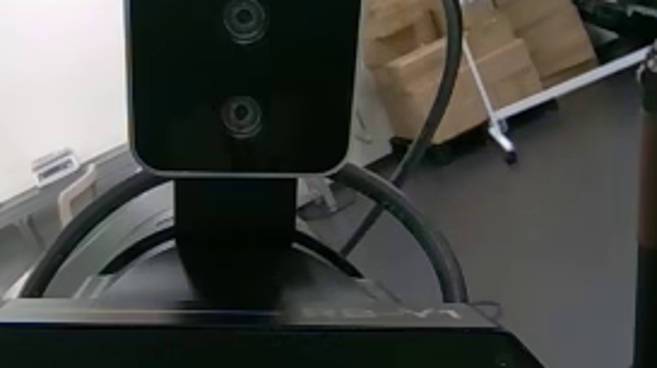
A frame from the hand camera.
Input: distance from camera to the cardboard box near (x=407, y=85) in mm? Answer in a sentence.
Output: In this image, the depth of the cardboard box near (x=407, y=85) is roughly 4642 mm.
